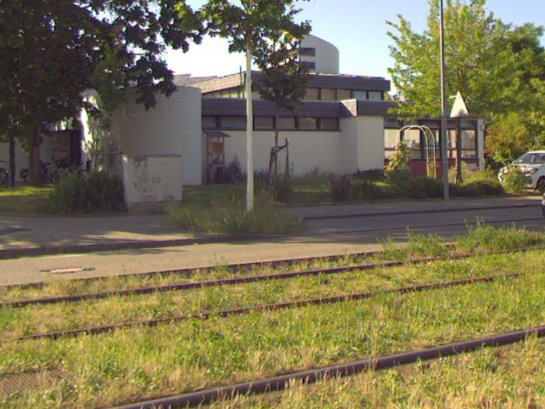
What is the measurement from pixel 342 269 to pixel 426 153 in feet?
94.0

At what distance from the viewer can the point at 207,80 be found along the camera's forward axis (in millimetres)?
47963

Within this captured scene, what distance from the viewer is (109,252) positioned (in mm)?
12375

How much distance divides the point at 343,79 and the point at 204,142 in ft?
59.2

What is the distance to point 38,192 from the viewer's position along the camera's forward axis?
2080 cm

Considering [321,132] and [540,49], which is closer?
[321,132]

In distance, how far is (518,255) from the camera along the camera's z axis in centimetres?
991

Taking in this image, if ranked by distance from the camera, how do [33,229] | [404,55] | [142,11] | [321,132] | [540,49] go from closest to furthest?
[33,229], [142,11], [404,55], [321,132], [540,49]

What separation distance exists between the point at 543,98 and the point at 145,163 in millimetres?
30328

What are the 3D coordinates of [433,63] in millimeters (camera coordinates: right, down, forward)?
(5396, -4563, 24936)

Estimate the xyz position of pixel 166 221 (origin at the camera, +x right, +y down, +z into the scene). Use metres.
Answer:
(-2.22, 0.33, 15.79)

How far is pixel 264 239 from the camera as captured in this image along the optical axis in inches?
539

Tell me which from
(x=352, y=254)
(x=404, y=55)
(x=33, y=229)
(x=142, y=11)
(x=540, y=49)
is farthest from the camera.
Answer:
(x=540, y=49)

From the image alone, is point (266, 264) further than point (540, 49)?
No

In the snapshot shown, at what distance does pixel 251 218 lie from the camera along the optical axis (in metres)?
15.4

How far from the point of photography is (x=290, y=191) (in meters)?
22.0

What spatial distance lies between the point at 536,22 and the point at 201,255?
142 feet

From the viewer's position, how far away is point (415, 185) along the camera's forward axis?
2296 cm

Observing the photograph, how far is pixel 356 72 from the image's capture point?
159 ft

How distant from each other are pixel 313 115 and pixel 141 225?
2114cm

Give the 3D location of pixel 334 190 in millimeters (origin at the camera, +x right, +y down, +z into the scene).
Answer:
(1745, -407, 21493)

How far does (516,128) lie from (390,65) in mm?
18235

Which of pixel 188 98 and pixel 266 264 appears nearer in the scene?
pixel 266 264
